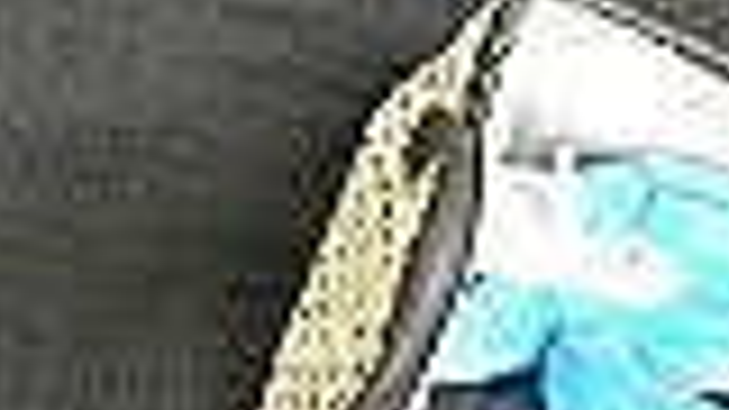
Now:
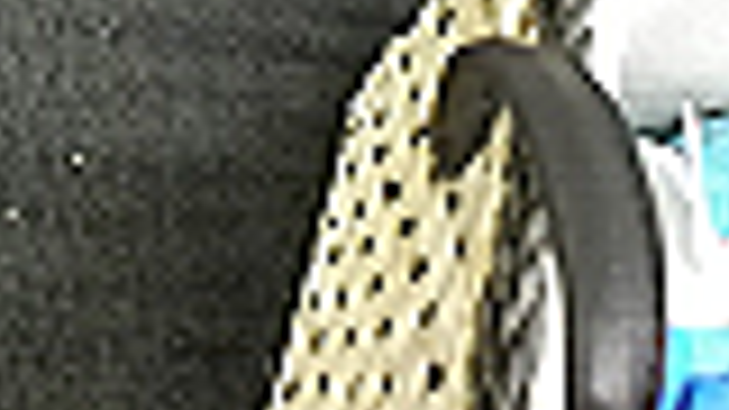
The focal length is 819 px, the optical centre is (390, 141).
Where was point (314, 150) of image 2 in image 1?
[336, 159]
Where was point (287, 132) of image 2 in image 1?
[319, 144]
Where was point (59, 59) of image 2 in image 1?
[171, 81]
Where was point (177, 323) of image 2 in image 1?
[237, 270]
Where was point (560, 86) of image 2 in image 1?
[465, 151]
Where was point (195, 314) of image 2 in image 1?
[250, 267]
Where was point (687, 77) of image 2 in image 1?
[593, 137]
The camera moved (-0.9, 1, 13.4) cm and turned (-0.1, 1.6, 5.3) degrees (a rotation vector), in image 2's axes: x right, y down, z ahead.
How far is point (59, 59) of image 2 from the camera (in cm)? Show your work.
In image 1: (171, 81)
Lens distortion: small
With the camera's turn undone = (171, 81) rotated by (0.1, -1.6, -5.3) degrees = (142, 101)
Shift in x = 142 - 59 = 83 px
Pixels from centre = 142 - 390 = -248 px
Depth = (focal length · move right - pixels from centre · move ahead) / shift = (819 · (-0.9) - (-248) · 13.4) / 83 = (-737.1 - (-3323.2)) / 83 = 2586.1 / 83 = 31.2 cm
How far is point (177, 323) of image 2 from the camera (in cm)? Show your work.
In image 1: (237, 270)
Lens distortion: small
With the camera's turn undone = (237, 270) rotated by (0.1, -1.6, -5.3) degrees = (226, 284)
Shift in x = 226 - 177 = 49 px
Pixels from centre = 226 - 390 = -164 px
Depth = (focal length · move right - pixels from centre · move ahead) / shift = (819 · (-0.9) - (-164) · 13.4) / 49 = (-737.1 - (-2197.6)) / 49 = 1460.5 / 49 = 29.8 cm
